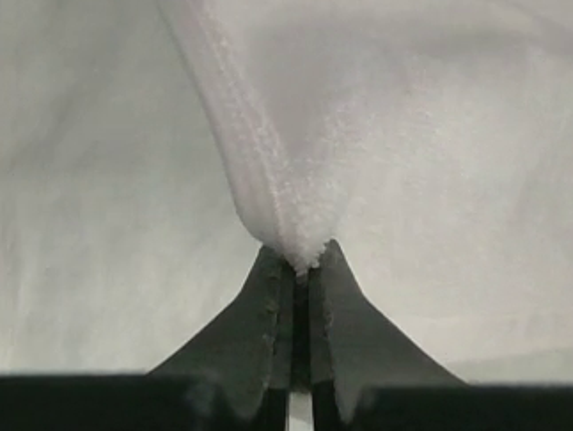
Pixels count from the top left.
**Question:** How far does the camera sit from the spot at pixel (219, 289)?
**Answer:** 10.4 inches

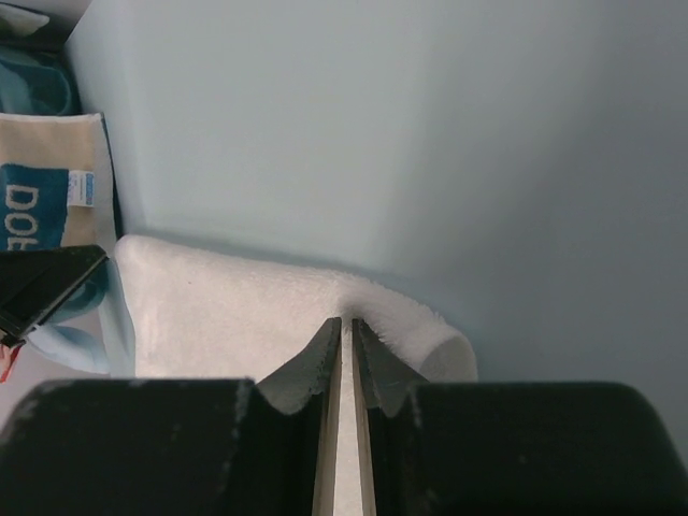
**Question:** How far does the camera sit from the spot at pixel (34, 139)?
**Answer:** 15.3 inches

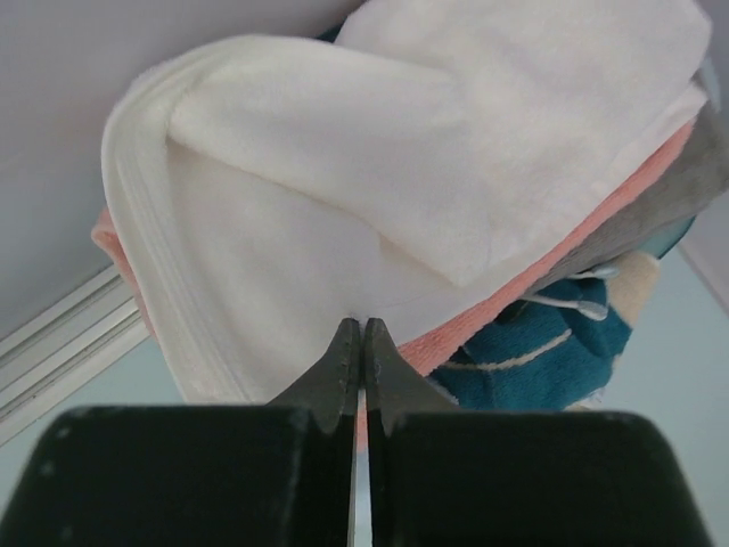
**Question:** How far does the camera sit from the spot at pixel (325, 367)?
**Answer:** 3.9 inches

